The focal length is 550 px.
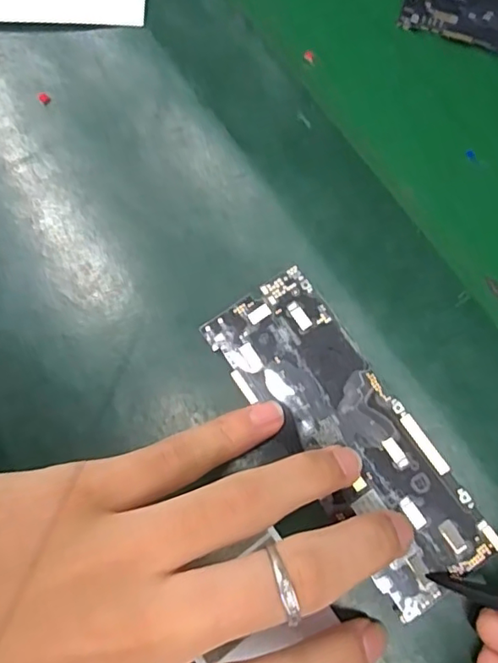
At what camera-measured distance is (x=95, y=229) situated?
0.751 feet

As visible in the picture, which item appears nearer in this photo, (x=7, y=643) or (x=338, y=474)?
(x=7, y=643)

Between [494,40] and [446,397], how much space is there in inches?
6.66

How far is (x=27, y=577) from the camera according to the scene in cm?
13.9

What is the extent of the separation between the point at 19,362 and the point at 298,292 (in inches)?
4.26

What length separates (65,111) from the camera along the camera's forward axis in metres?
0.241

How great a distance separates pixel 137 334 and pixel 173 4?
15.0cm

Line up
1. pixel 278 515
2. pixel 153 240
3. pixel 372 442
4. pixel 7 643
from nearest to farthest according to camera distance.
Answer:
pixel 7 643
pixel 278 515
pixel 372 442
pixel 153 240

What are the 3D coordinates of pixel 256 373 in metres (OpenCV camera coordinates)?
(0.003, 0.016, 0.207)

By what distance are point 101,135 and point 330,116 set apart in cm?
9.8

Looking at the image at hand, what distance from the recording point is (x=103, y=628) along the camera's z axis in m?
0.138

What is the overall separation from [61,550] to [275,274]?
12.0 cm

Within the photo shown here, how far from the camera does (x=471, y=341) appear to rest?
0.676 ft

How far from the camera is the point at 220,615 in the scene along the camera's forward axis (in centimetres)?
14.4

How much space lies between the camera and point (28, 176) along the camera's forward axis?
0.234 metres

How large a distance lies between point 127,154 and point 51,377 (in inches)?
3.87

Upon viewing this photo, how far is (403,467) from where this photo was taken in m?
0.197

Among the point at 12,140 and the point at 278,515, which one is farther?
the point at 12,140

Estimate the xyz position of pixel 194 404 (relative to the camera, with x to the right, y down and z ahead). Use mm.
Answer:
(-20, 27, 208)

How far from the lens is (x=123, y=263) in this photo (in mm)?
225

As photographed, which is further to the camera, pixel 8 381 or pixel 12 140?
pixel 12 140

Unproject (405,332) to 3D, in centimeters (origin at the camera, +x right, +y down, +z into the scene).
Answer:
(6.0, 0.0, 20.8)

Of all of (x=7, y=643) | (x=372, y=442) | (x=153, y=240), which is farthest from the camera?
(x=153, y=240)
